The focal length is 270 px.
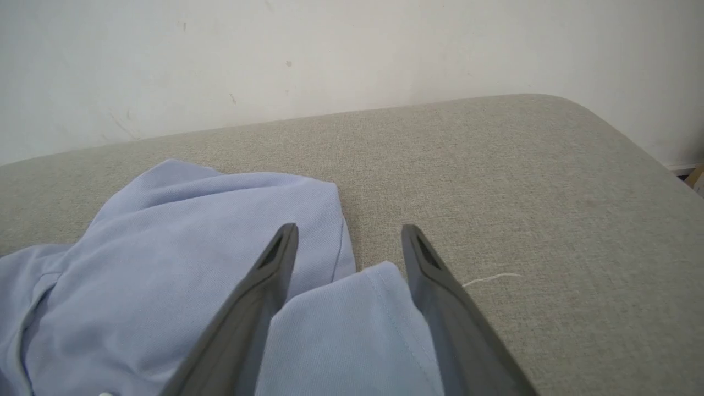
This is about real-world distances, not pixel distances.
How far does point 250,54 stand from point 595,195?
0.515m

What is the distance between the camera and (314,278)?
0.170 metres

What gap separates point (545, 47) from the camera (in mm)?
455

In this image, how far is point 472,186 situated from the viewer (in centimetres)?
25.3

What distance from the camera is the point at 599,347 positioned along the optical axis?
0.496 feet

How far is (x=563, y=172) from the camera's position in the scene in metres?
0.260

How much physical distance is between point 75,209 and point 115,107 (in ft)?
1.155

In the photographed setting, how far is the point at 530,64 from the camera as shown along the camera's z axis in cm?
47.5

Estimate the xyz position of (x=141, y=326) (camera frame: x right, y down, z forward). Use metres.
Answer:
(-0.112, 0.070, 0.143)

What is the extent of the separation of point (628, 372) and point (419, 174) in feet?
0.646

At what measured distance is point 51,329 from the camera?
0.148 metres

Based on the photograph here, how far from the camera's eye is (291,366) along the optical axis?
13.1 centimetres

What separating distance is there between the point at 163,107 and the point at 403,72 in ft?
1.557

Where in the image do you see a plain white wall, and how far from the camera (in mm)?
(330, 54), 467 mm

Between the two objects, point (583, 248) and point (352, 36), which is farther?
point (352, 36)

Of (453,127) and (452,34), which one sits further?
(452,34)

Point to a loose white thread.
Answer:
(502,274)

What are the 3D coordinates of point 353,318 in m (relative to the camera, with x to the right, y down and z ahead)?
(0.002, 0.064, 0.142)

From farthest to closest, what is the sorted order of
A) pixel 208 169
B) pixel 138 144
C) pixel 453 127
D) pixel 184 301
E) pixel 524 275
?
pixel 138 144 → pixel 453 127 → pixel 208 169 → pixel 524 275 → pixel 184 301
